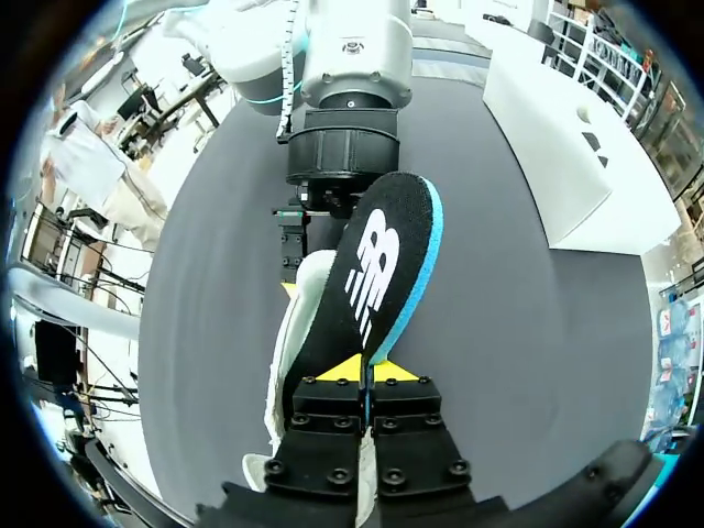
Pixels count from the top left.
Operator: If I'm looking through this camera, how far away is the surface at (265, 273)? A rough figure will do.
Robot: Roughly 266 millimeters.
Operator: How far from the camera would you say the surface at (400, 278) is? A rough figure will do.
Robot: Roughly 82 millimeters.
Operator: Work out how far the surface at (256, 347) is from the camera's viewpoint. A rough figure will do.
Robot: Roughly 235 millimeters.
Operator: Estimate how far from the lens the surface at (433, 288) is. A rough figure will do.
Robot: Roughly 241 millimeters.
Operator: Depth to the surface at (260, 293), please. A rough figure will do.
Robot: Roughly 258 millimeters.
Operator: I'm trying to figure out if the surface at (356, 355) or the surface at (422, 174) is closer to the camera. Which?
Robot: The surface at (356, 355).
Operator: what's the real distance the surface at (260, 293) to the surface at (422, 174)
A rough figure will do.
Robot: Roughly 265 millimeters.
